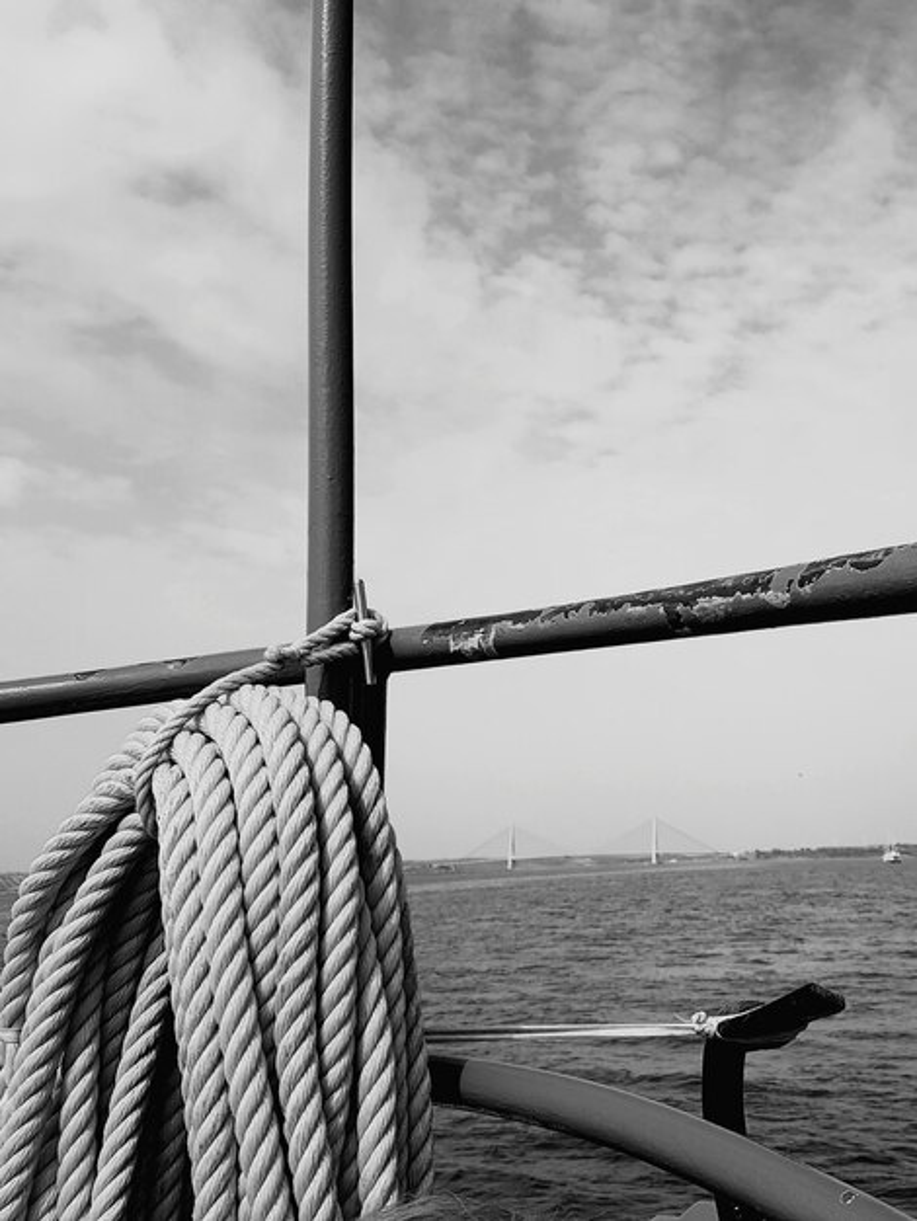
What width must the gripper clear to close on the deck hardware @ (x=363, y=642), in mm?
about 11 mm
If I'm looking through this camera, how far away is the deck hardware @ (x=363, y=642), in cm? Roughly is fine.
about 178 cm
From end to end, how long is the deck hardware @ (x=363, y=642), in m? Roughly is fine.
about 0.11 m
